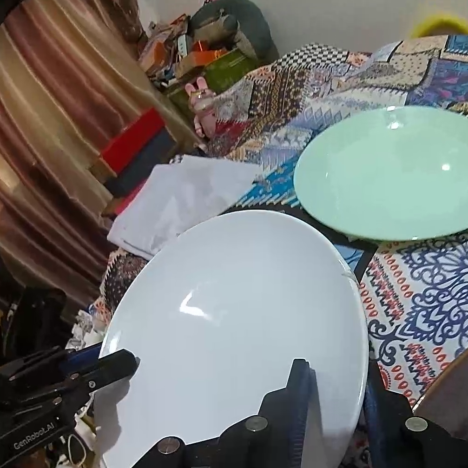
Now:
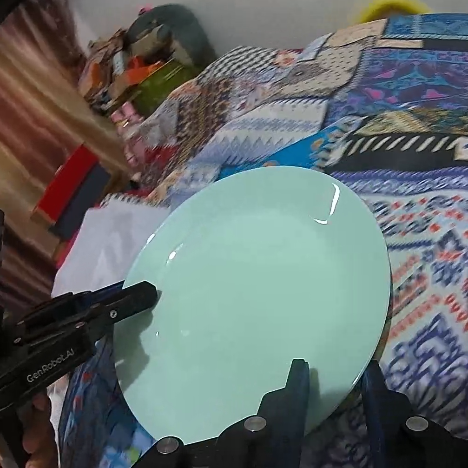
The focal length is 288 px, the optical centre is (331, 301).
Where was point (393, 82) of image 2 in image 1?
[458, 87]
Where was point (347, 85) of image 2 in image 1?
[421, 84]
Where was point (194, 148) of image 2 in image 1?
[267, 124]
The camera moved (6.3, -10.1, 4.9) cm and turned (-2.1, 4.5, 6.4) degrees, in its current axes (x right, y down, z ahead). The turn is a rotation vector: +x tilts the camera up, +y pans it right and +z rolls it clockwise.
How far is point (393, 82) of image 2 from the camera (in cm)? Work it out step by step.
Same point in image 1: (458, 87)
Lens distortion: too large to triangulate
Depth by eye: about 32.2 cm
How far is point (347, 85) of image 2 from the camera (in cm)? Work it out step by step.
Same point in image 1: (421, 84)
Lens distortion: too large to triangulate
Depth by eye: about 34.3 cm
